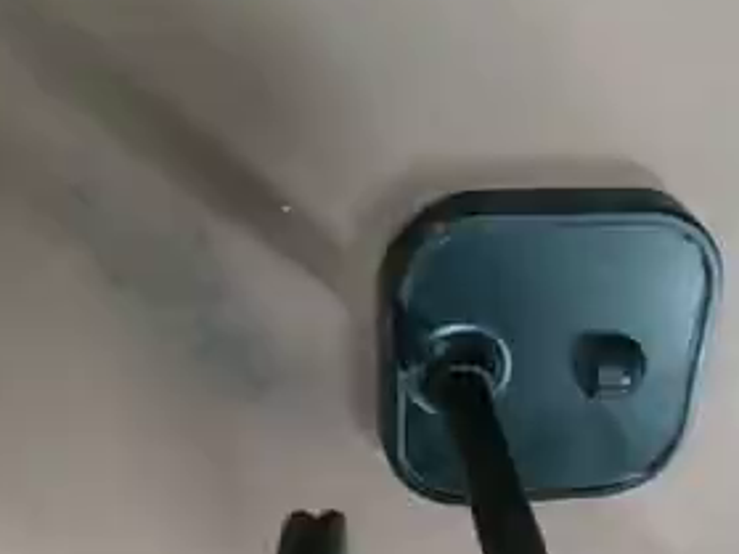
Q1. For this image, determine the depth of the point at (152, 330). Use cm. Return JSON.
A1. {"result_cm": 37}

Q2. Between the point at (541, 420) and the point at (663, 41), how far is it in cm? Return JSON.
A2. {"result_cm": 14}

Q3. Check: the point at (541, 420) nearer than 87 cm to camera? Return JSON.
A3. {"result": true}

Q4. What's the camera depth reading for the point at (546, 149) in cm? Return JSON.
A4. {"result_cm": 35}

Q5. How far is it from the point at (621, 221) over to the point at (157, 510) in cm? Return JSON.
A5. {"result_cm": 21}

